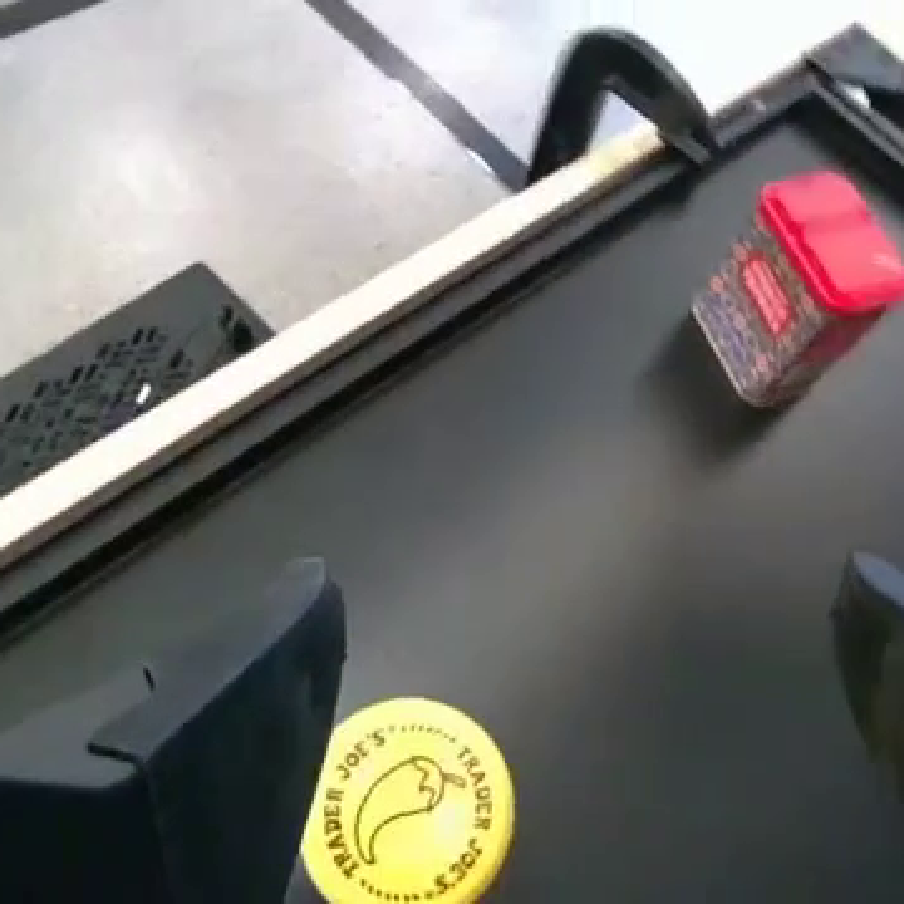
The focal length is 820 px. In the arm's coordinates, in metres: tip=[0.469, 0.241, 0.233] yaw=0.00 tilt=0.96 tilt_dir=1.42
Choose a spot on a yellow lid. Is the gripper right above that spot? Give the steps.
Yellow lid: pixel (418, 799)
Where the gripper would land: (476, 760)
Gap right in the image ~ -0.012 m
Gap up in the image ~ -0.008 m
Image right, in the arm's axes = (cos(yaw), sin(yaw)) = (cos(0.00), sin(0.00)) = (1.000, 0.000)
Image up, in the arm's axes = (-sin(yaw), cos(yaw)) = (0.000, 1.000)
Move = gap right * image right + gap up * image up = -0.012 * (1.000, 0.000) + (-0.008) * (0.000, 1.000) = (-0.012, -0.008) m
New position = tip + move = (0.469, 0.241) + (-0.012, -0.008) = (0.457, 0.233) m
Length of the move = sqrt((-0.012)**2 + (-0.008)**2) = 0.014 m
Lined up (within 0.02 m)? 0.014 < 0.02, so yes
